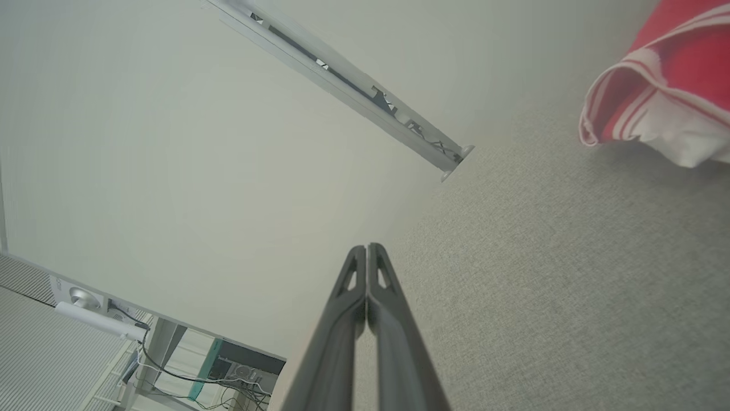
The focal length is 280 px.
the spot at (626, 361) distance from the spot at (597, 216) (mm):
94
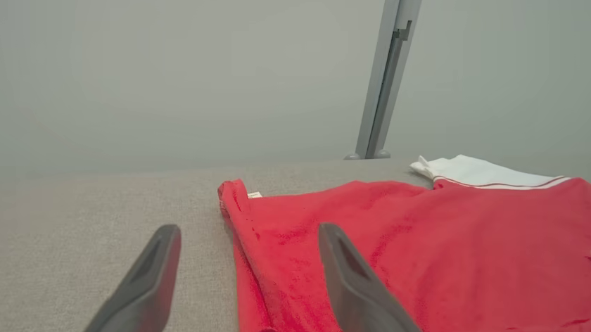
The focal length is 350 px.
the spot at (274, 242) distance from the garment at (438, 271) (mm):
123
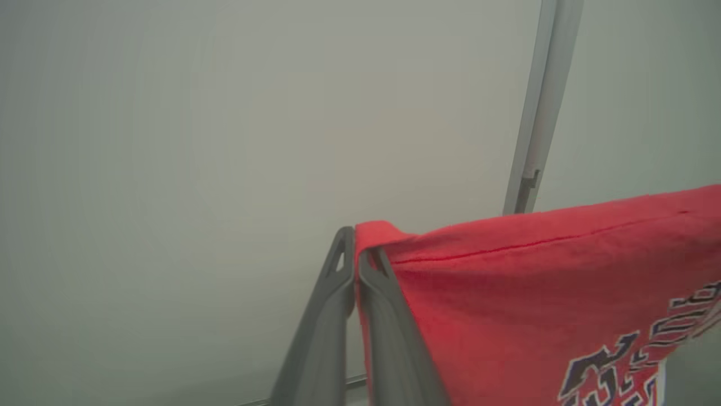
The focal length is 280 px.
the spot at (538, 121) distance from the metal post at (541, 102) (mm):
31
